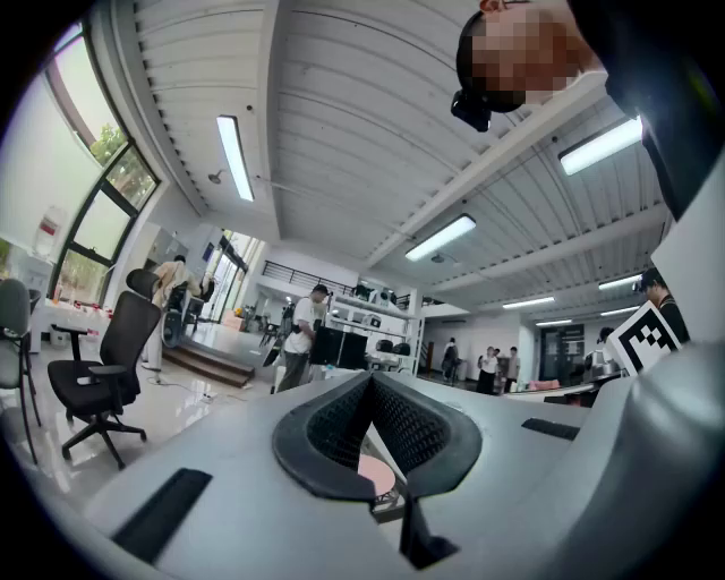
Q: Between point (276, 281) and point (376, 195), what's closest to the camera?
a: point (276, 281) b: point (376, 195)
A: b
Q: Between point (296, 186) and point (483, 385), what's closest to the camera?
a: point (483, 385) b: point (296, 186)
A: b
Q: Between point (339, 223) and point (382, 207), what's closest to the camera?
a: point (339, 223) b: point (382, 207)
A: b
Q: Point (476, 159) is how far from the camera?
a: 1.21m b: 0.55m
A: a
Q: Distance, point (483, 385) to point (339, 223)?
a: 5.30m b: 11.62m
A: a
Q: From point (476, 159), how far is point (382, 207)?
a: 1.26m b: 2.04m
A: a
